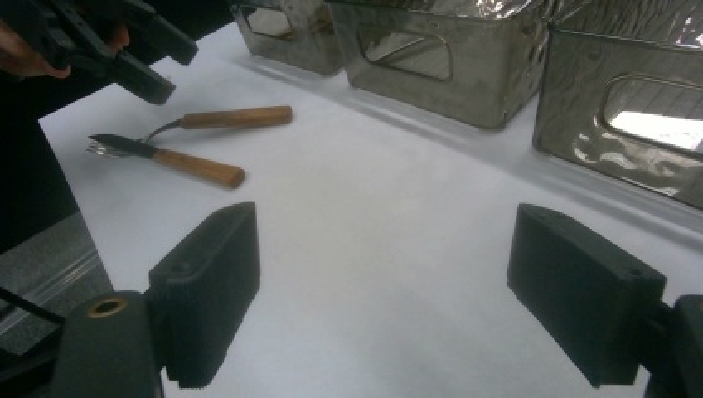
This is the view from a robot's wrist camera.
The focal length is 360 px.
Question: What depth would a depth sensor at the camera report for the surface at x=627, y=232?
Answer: 176 millimeters.

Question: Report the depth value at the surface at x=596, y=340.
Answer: 70 millimeters.

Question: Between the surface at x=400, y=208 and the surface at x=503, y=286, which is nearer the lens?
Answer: The surface at x=503, y=286.

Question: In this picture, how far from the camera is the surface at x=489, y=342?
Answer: 156 millimeters.

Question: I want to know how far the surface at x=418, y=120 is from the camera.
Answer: 274 millimeters.

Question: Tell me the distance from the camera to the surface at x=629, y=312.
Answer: 65 millimeters.

